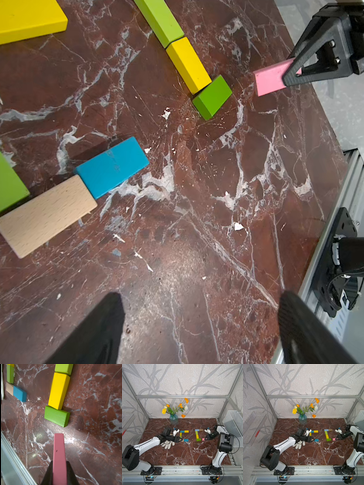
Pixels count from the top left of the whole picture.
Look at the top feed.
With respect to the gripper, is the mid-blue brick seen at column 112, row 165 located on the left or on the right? left
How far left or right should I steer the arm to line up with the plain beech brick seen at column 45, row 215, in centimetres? left: 11.2
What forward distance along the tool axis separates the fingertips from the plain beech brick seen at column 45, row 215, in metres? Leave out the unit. 0.077
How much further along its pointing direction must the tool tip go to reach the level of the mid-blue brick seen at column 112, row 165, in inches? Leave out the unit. 4.9
